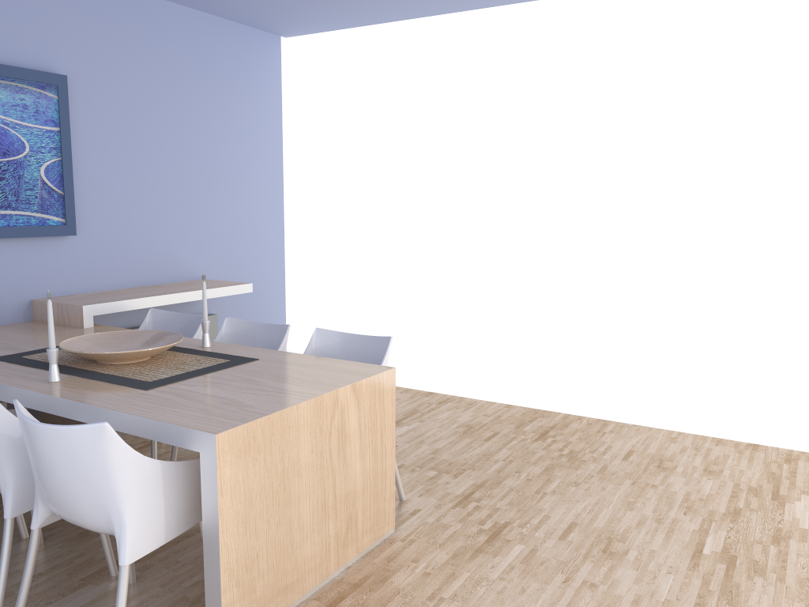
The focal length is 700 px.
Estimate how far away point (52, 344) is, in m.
2.60
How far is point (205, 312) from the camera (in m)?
3.24
